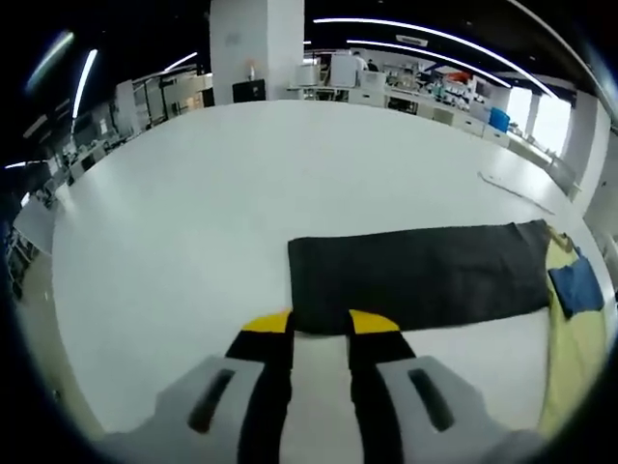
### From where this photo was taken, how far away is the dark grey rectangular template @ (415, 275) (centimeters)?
15.5 centimeters or so.

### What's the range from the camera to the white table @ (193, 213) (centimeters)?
The camera is 21.7 centimeters from the white table @ (193, 213).

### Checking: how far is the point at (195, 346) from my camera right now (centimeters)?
Approximately 10.7 centimeters.

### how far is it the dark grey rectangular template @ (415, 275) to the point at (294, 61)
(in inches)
Best guess: 132.1 inches.

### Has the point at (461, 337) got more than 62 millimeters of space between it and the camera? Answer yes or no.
yes

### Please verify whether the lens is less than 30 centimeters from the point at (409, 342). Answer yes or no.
yes

